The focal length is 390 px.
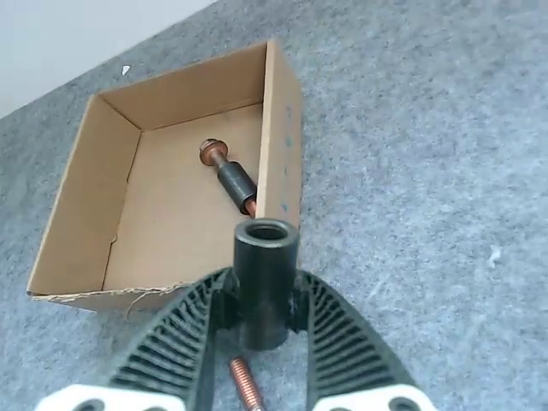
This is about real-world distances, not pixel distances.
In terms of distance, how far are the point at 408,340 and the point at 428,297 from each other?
23 mm

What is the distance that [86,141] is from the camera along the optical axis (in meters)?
0.28

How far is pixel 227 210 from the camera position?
0.26 metres

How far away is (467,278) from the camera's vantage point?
187 mm

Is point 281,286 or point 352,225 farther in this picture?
point 352,225

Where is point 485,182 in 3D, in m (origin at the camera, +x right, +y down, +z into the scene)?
(0.105, -0.012, 0.203)

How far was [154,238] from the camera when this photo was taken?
27.4 cm

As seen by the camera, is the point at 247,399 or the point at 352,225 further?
the point at 352,225

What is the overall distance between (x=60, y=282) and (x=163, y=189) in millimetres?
92

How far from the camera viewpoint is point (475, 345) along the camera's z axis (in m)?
0.17

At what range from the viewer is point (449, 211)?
20.4 centimetres

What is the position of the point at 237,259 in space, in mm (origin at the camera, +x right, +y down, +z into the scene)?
(-13, 15, 111)

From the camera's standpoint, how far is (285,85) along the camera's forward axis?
0.24 m

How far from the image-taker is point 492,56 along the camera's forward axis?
0.23m

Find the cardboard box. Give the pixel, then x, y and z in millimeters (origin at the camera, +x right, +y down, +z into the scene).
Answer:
(282, 145), at (-1, -35, 224)

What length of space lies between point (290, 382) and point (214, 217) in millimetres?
115

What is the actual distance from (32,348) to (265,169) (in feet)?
0.74

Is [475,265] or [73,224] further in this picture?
[73,224]
